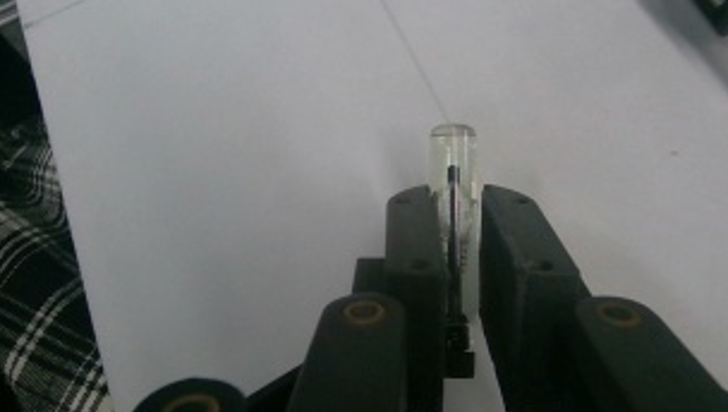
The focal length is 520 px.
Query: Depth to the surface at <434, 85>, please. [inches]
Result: Around 6 in.
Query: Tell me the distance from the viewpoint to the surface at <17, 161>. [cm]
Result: Its depth is about 28 cm.
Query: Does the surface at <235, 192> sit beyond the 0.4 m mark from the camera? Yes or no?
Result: no
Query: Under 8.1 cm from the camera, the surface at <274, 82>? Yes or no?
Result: no
